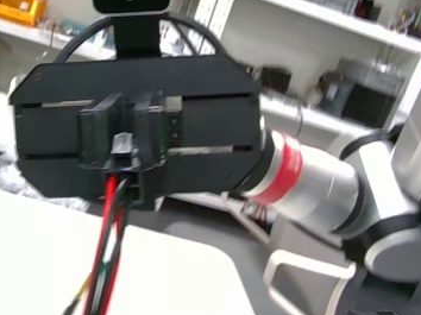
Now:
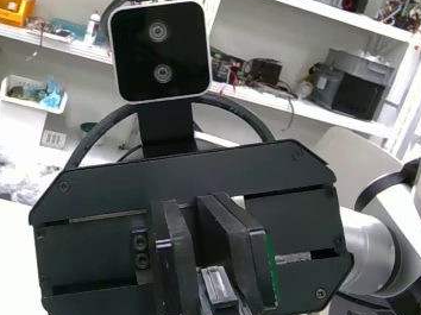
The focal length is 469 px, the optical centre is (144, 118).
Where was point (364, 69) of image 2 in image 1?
[375, 79]
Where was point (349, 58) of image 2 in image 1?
[359, 68]
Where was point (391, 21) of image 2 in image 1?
[404, 31]
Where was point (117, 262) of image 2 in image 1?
moved
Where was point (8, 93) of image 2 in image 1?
hidden
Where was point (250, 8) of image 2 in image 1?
[261, 15]
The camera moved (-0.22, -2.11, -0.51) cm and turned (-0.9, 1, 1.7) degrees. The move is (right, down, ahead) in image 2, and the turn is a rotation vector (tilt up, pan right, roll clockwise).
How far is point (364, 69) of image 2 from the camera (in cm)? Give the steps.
Match in image 1: (375, 79)
Lens distortion: small
Corrected for the turn = (375, 79) rotated by (0.9, -1, -1.7) degrees = (364, 65)
Disparity in y = 65 - 69 = -4 px, too small to triangulate
Depth by eye ≈ 260.3 cm
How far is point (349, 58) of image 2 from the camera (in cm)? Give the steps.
Match in image 1: (359, 68)
Lens distortion: small
Corrected for the turn = (359, 68) rotated by (0.9, -1, -1.7) degrees = (348, 55)
Disparity in y = 55 - 58 = -3 px, too small to triangulate
Depth by eye ≈ 269.2 cm
